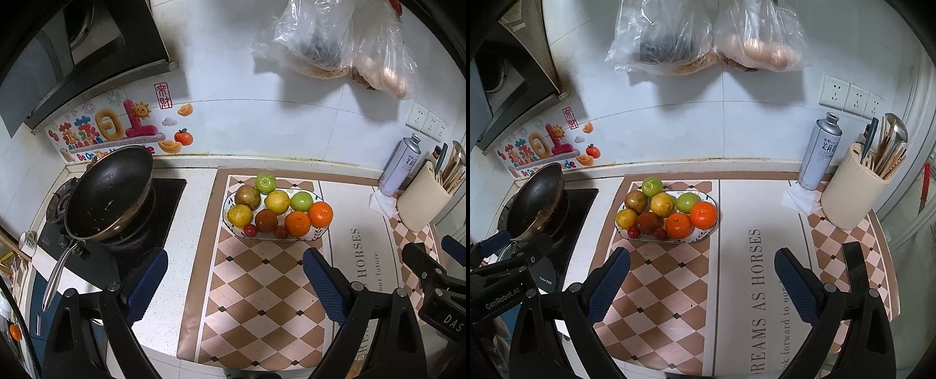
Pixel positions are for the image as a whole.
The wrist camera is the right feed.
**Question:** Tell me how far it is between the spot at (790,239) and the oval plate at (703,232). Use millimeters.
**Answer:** 223 millimeters

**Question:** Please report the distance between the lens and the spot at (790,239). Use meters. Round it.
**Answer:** 0.41 meters

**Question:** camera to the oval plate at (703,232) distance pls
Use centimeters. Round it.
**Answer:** 43 centimeters

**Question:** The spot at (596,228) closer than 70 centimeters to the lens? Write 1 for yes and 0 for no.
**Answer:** 1

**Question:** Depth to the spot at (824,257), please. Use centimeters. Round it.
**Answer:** 36 centimeters

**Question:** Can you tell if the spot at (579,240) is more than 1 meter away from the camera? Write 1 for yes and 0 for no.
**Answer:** 0

